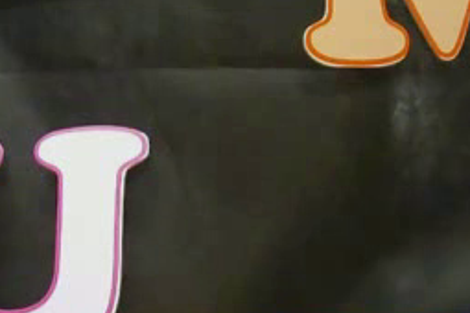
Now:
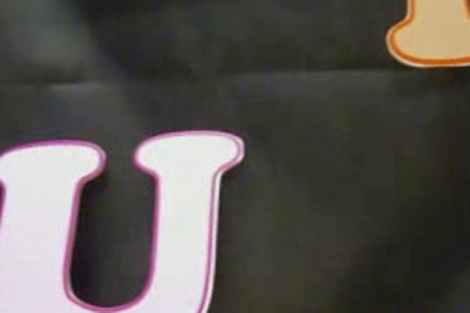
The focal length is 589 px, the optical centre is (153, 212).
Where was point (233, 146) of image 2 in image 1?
[138, 142]
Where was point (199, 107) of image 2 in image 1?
[103, 101]
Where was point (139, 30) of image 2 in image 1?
[45, 21]
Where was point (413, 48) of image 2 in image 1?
[328, 48]
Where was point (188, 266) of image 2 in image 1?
[95, 265]
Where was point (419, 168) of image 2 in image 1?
[326, 167]
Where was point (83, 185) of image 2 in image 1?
out of view
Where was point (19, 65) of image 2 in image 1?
out of view
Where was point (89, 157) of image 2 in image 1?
out of view
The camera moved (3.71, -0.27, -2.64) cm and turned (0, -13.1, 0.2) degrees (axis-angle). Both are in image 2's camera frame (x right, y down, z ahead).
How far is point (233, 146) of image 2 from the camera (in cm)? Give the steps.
In image 1: (138, 142)
Lens distortion: too large to triangulate
Depth ≈ 65.2 cm
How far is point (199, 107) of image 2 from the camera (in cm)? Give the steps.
In image 1: (103, 101)
Lens distortion: too large to triangulate
Depth ≈ 66.0 cm
